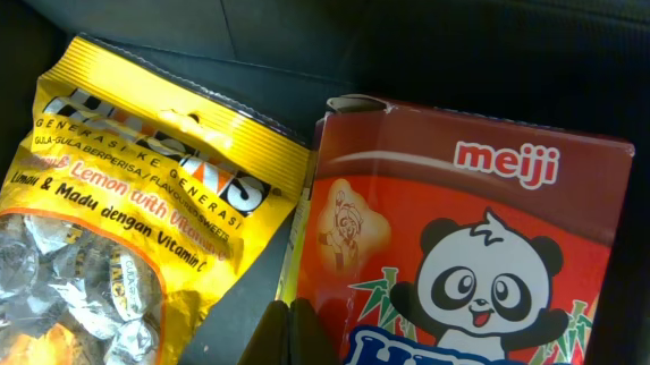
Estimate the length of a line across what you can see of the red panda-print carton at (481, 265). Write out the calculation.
Real span ≈ 6.8 cm
Edge pixels: (303, 235), (600, 286)
Span in pixels = √((600 - 303)² + (286 - 235)²) = 301 px
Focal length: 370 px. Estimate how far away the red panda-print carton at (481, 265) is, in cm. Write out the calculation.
Depth = focal length · real span / span in pixels = 370 · 6.8 / 301 = 8.4 cm
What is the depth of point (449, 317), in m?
0.082
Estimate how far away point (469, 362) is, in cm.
8.2
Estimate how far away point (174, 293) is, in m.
0.123
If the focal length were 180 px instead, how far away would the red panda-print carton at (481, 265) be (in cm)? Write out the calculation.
Depth = focal length · real span / span in pixels = 180 · 6.8 / 301 = 4.1 cm
